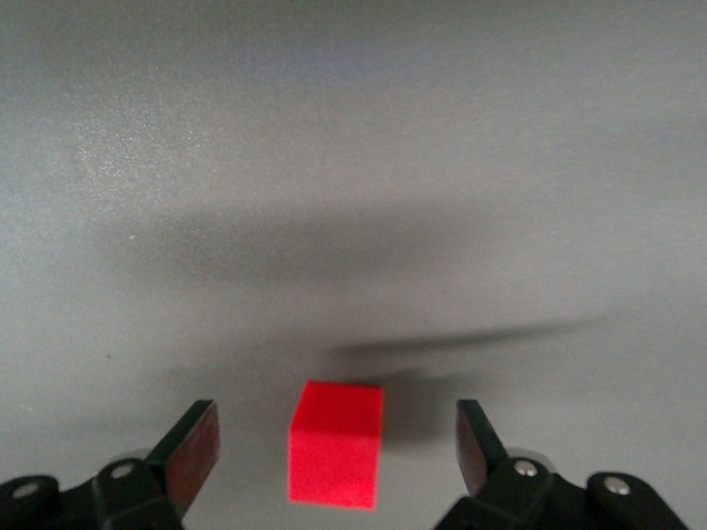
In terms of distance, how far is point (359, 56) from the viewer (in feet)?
0.50

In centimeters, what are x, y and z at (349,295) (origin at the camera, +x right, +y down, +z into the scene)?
(-0.3, 1.2, 17.4)

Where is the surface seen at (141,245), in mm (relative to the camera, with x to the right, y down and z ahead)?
(-89, -9, 176)

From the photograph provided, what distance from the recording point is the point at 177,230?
6.80 inches

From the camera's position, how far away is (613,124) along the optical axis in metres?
0.15

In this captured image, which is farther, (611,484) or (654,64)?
(654,64)

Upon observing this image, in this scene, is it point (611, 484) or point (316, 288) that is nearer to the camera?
point (611, 484)

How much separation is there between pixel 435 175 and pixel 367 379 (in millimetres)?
90

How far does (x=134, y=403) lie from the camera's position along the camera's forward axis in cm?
19.6

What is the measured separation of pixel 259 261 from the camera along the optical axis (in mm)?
174

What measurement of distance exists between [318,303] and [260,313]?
2.5 cm

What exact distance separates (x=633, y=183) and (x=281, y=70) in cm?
13.5

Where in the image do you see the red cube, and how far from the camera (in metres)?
(337, 443), 0.153 metres

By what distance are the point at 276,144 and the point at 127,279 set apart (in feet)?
0.28

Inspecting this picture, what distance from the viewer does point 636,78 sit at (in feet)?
0.48

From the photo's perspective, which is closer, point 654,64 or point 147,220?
point 654,64

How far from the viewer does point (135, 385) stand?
0.635 feet

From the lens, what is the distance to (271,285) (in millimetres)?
176
